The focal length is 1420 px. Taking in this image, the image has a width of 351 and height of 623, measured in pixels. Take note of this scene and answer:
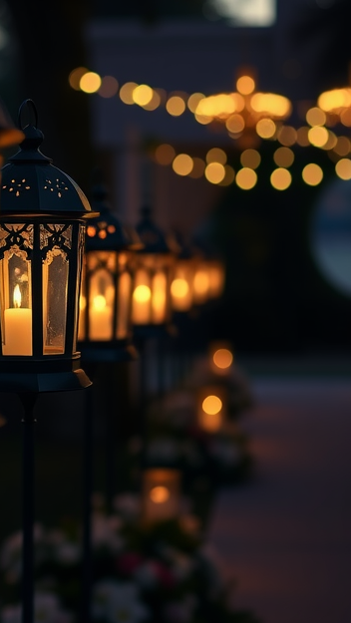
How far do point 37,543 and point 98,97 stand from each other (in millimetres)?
13821

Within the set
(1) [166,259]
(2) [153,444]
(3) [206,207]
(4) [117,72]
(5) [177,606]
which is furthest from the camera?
(3) [206,207]

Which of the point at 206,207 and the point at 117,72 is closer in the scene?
the point at 117,72

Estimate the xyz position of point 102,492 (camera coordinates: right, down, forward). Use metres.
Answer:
(-0.59, 1.47, 11.58)

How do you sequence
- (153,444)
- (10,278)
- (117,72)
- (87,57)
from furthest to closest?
(117,72) → (87,57) → (153,444) → (10,278)

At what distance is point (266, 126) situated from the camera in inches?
692

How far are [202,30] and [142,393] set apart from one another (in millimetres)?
10538

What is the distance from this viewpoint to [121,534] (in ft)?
21.3

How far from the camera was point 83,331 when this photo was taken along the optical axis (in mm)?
4847

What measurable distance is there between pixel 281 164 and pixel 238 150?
2.53 m

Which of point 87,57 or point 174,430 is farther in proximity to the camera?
point 87,57

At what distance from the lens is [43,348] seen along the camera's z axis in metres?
3.42

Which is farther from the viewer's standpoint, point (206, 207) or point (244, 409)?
point (206, 207)

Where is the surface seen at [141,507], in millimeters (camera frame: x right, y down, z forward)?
(-187, 1065, 7762)

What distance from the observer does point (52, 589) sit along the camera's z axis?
5.99 metres

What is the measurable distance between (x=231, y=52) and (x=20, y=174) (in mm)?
15144

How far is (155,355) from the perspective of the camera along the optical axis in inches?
1009

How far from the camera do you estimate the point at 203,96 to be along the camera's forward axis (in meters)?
18.1

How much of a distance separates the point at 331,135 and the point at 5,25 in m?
14.7

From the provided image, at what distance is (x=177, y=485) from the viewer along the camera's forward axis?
8594 mm

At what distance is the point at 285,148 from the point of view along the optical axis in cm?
2317

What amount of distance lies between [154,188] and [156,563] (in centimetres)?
1588

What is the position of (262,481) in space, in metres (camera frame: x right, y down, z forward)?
(0.72, 1.40, 11.74)
